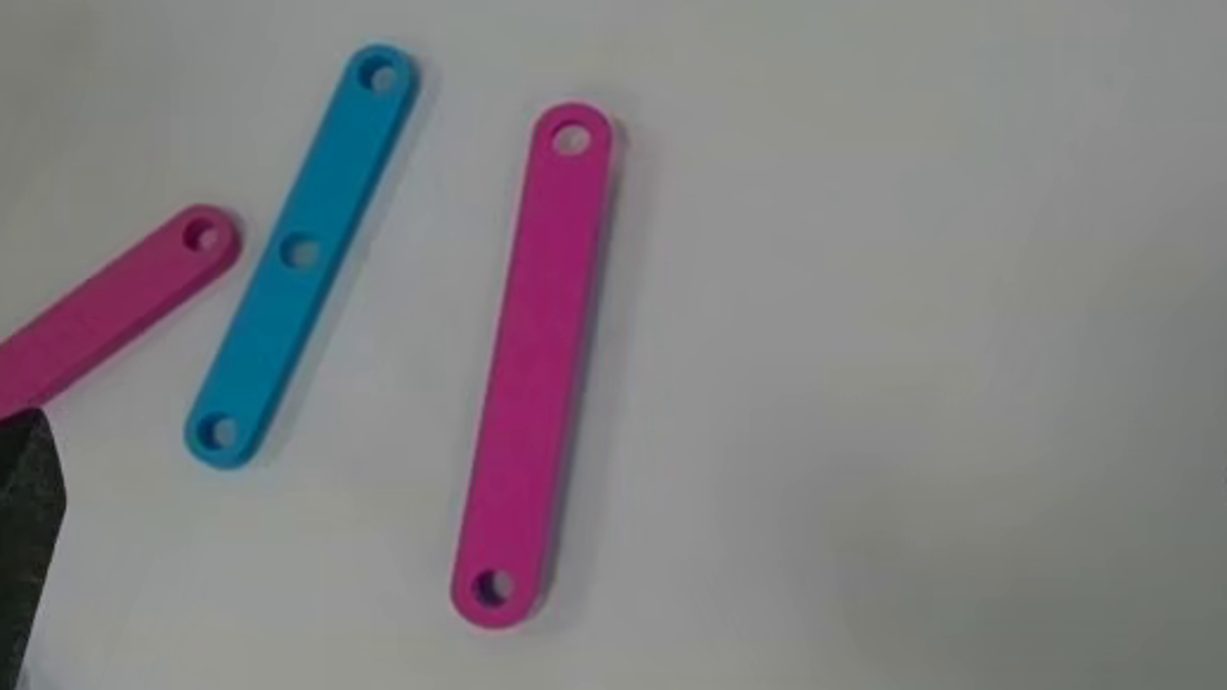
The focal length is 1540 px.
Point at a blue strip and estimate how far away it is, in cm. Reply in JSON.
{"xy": [317, 223], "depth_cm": 39.4}
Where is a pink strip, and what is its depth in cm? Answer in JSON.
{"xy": [559, 230], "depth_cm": 37.9}
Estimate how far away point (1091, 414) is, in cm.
36.0
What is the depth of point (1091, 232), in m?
0.370
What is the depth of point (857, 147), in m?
0.384
